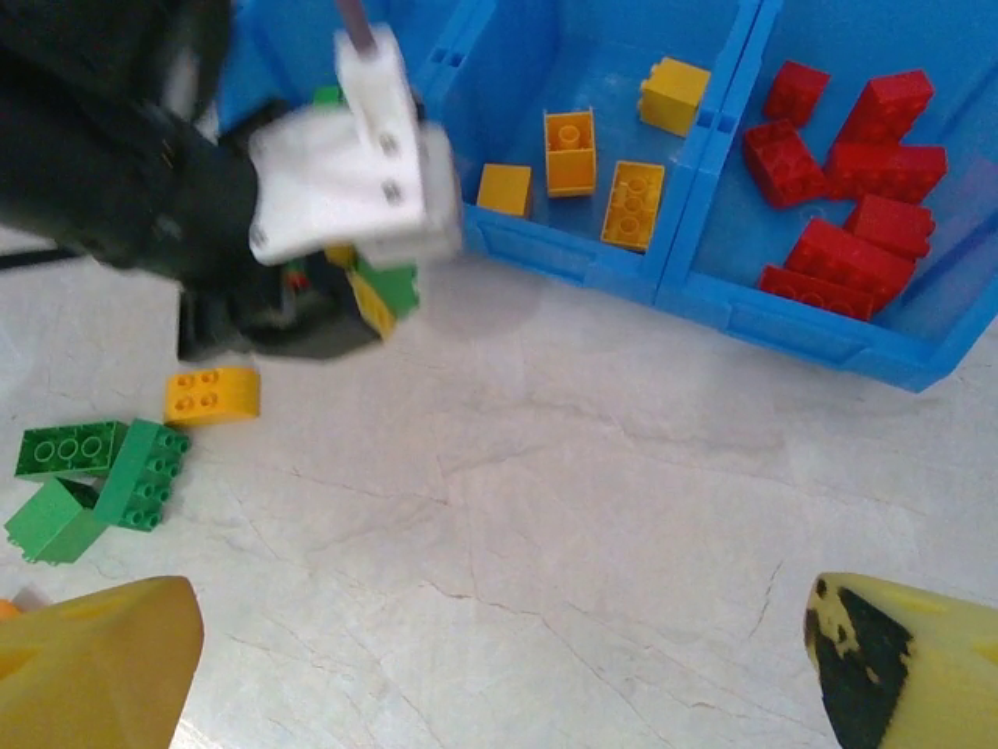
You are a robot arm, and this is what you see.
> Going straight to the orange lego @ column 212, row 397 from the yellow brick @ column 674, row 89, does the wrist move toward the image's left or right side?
left
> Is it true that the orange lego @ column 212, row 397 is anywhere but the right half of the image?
yes
